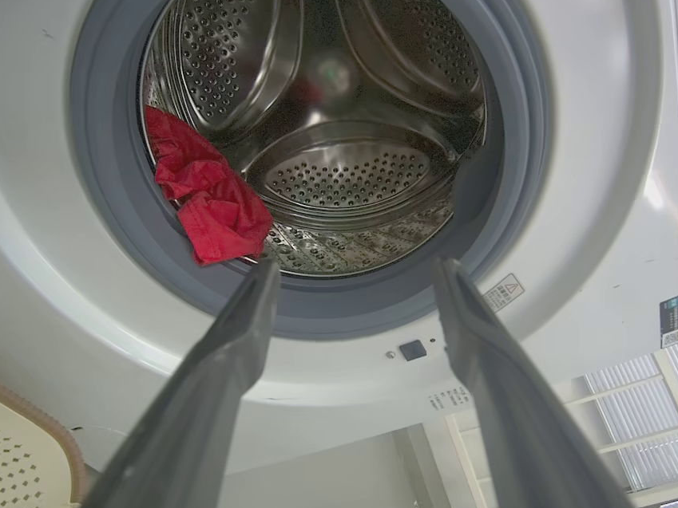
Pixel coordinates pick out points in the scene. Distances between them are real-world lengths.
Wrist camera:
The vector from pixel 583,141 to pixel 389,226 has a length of 44.0 cm.
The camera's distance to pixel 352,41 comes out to 58.1 cm.
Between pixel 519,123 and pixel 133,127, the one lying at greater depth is pixel 133,127.
